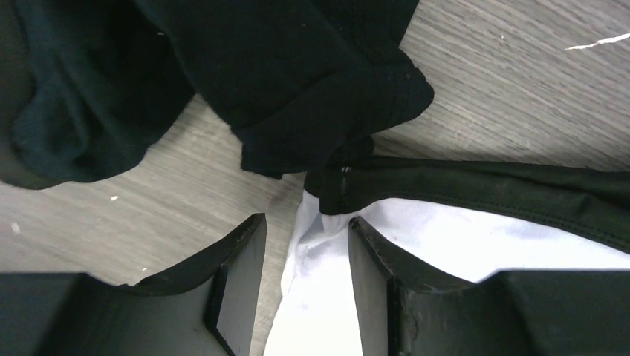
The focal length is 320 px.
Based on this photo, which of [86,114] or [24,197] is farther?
[24,197]

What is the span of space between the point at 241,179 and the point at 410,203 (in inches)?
3.08

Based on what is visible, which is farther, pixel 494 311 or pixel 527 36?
pixel 527 36

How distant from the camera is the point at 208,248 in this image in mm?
100

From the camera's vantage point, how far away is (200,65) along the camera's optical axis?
68mm

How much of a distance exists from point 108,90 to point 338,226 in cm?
10.4

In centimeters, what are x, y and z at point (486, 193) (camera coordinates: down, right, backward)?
(0.5, 7.2, -13.0)

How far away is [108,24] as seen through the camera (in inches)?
3.25

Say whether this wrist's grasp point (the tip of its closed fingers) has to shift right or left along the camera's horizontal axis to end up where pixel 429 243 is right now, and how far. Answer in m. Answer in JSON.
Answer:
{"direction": "right", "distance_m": 0.058}

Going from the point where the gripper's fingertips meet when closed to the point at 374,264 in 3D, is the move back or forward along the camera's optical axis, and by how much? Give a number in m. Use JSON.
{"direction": "back", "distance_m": 0.062}

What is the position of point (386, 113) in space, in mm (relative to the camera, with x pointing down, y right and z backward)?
(-22, 24, -103)

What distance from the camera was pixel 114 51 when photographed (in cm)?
8.7

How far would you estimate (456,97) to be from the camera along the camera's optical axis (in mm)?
127

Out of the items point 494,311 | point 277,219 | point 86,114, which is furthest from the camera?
point 277,219

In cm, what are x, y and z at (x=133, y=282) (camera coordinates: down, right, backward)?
(5.9, -10.4, -18.7)

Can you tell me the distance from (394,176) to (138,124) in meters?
0.099

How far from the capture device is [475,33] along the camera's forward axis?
0.117 m

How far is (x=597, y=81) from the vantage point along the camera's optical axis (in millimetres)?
119

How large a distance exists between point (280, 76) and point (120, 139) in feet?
0.221

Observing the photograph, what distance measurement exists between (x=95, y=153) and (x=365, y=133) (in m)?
0.099

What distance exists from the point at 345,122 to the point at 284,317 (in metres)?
0.134

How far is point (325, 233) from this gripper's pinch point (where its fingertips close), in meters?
0.013

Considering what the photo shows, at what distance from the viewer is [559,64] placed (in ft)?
0.389

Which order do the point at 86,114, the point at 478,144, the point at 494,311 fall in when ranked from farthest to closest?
the point at 478,144
the point at 86,114
the point at 494,311

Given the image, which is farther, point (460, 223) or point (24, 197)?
point (24, 197)

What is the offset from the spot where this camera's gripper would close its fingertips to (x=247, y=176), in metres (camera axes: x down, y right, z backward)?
(-0.020, -0.027, -0.002)

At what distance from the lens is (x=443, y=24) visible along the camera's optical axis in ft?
0.384
